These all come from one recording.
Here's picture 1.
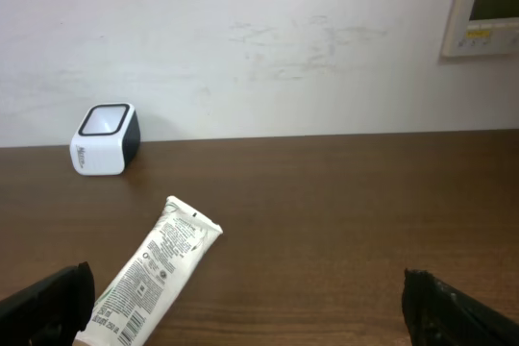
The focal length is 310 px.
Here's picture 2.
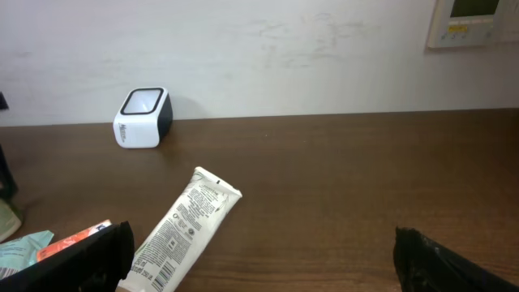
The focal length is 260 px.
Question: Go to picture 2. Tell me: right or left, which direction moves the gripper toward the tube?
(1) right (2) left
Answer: (2)

